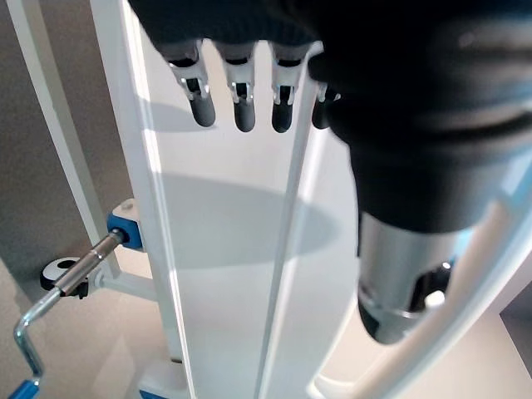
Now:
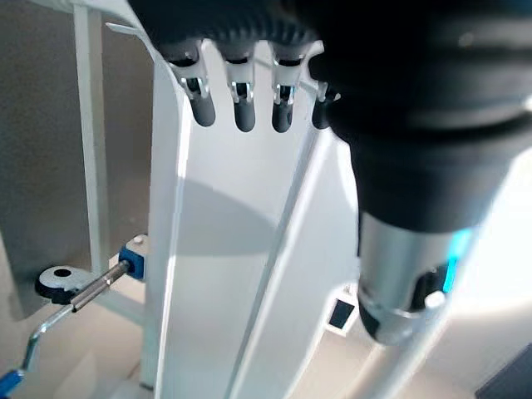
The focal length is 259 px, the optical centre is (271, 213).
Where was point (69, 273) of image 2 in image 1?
[73, 262]
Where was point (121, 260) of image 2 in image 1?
[111, 230]
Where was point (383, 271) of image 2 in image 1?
on the gripper
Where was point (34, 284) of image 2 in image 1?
[39, 280]
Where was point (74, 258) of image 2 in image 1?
[76, 247]
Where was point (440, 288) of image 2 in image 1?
on the gripper
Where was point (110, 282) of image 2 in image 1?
[102, 256]
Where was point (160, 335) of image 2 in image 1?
[171, 303]
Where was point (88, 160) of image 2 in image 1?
[53, 128]
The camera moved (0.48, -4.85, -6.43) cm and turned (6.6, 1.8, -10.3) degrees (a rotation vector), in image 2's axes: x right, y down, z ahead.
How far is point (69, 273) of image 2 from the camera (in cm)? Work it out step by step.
Same point in image 1: (73, 262)
Lens distortion: small
Corrected for the turn = (73, 262) rotated by (-6.6, -1.8, 10.3) degrees = (47, 256)
Shift in x = 47 − 69 = -22 px
Pixels from centre = 47 − 271 = -224 px
Depth = (focal length × move right − pixels from centre × move ahead) ÷ shift = (259 × 0.48 − (-224) × (-6.43)) ÷ (-22) = (124.32 − 1440.32) ÷ (-22) = -1316 ÷ (-22) = 59.8 cm
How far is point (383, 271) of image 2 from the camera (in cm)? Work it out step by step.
Same point in image 1: it moves with the camera, so can't triangulate
Depth ≈ 7.6 cm
